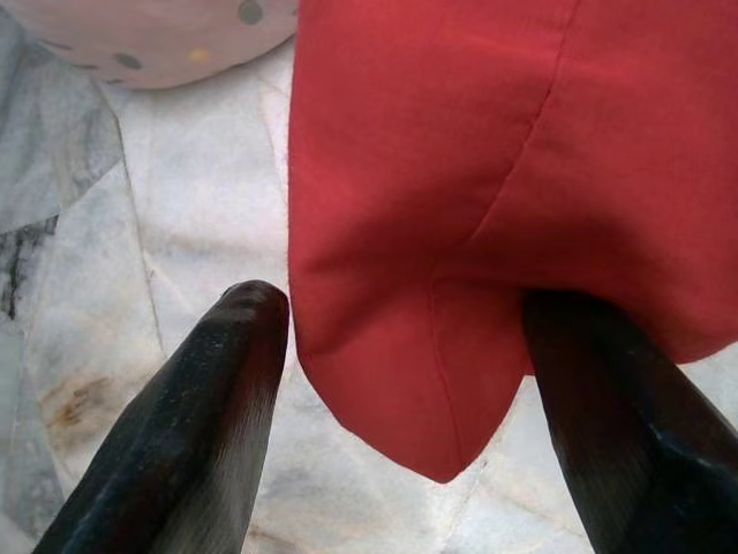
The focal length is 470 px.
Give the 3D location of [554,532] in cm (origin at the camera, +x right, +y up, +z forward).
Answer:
(23.7, -33.4, 60.0)

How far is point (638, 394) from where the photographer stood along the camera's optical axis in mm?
61

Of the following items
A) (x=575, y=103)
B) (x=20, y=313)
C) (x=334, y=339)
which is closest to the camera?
(x=575, y=103)

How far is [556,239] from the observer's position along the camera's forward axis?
7.3 centimetres

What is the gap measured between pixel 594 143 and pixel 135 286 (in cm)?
81.4

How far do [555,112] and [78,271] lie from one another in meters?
0.893

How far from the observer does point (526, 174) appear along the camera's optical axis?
0.219ft

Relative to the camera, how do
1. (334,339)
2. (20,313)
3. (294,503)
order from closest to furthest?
(334,339), (294,503), (20,313)

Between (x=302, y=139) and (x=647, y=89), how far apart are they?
50 millimetres

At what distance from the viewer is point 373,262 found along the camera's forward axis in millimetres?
76

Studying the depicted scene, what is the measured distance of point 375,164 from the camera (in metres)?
0.067

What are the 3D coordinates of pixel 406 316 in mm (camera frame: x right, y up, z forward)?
(7, -8, 88)

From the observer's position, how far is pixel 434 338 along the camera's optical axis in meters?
0.091

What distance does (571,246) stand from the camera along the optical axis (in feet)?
0.242

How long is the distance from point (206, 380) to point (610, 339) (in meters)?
0.058

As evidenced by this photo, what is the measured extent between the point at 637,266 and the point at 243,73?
772 millimetres

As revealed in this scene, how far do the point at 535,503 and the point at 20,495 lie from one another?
83.4cm

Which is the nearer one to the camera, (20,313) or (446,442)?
(446,442)

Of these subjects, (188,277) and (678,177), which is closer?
(678,177)

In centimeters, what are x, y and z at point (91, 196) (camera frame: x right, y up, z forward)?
(-47.2, 13.1, 79.2)

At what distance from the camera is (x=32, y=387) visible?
801 mm

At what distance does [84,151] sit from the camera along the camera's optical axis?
31.47 inches

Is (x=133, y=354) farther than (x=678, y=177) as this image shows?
Yes
